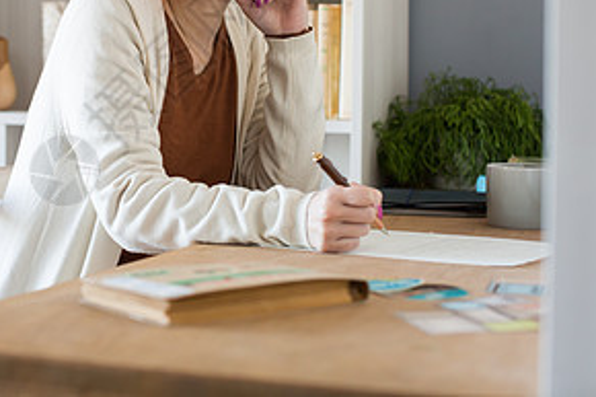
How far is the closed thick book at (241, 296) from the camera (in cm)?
90.7
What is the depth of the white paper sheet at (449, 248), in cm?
135.2
